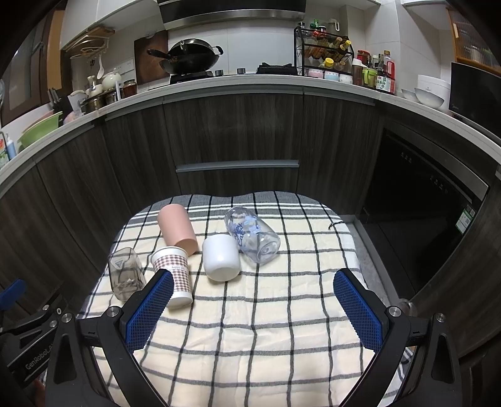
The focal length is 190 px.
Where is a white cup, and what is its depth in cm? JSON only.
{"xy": [221, 259], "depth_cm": 30.9}
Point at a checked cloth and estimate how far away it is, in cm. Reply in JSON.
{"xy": [270, 337], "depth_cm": 25.4}
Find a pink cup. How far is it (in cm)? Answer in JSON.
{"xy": [174, 222], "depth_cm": 37.6}
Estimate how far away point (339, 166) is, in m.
0.880
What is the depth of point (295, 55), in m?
0.934
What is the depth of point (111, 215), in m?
0.838
